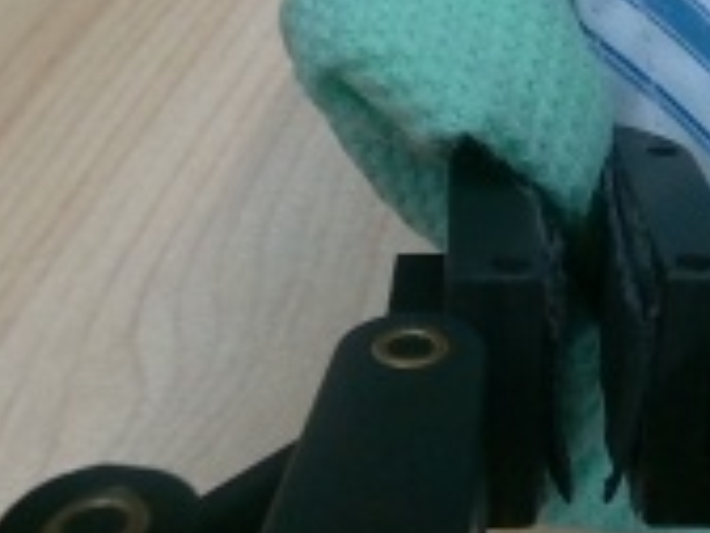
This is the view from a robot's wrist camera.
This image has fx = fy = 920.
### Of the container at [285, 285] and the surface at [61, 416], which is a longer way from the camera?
I don't see any container in this image.

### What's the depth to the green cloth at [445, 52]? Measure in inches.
About 4 in

